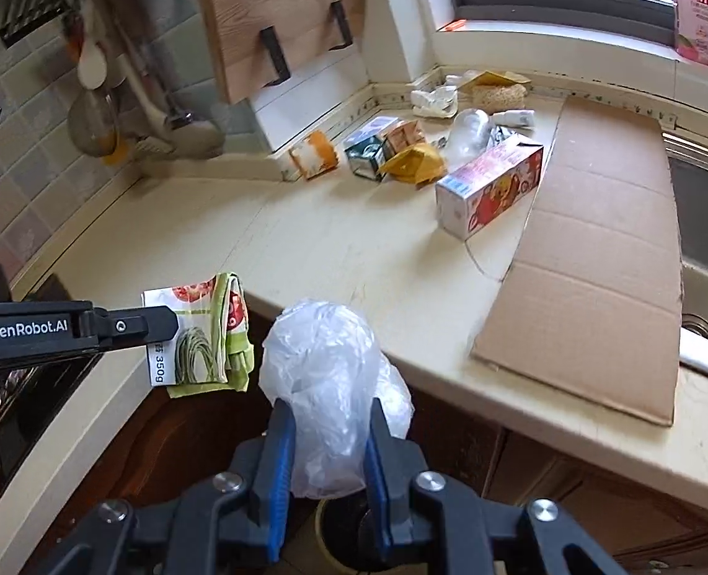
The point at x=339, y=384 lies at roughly 95 millimetres from the camera.
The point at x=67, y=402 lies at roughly 349 millimetres from the camera.
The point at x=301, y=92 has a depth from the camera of 516 millimetres.
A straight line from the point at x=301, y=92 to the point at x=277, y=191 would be 163 millimetres long.
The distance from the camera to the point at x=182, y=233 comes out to 520 millimetres.
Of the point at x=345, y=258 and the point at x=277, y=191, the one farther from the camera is the point at x=277, y=191.
